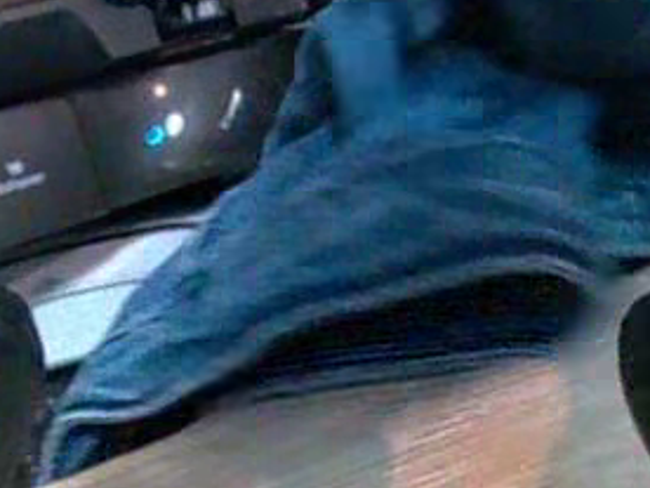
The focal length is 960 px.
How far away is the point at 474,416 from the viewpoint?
15.9 centimetres

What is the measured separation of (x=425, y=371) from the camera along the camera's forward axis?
163 mm

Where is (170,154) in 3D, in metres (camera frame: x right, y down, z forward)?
(-0.096, -0.056, 0.590)

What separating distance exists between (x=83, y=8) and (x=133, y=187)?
11.1 centimetres

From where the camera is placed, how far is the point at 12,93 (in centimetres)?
52.6

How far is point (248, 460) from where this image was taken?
0.150 metres

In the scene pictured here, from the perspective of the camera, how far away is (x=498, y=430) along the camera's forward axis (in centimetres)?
15.9

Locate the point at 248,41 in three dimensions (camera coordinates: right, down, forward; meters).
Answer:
(-0.049, -0.127, 0.597)

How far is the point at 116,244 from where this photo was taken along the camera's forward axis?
63.9 centimetres

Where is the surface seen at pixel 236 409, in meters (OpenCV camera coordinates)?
(-0.015, 0.027, 0.157)

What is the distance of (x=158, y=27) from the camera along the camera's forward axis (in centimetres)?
55.9

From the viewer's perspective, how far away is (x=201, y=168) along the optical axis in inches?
23.84

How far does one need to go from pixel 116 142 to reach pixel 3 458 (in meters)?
0.489

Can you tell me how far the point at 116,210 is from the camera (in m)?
0.619

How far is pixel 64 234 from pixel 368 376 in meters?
0.446
